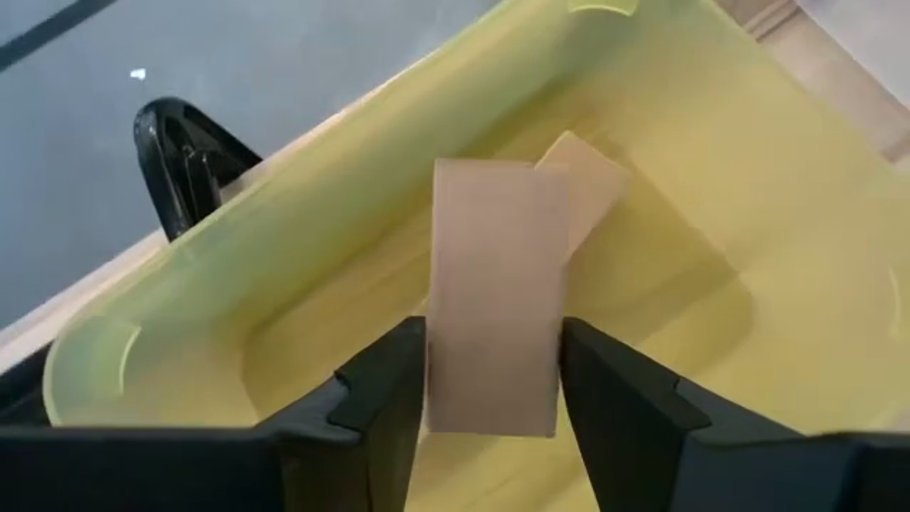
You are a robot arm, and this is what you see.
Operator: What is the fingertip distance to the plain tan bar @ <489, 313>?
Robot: 1.1 centimetres.
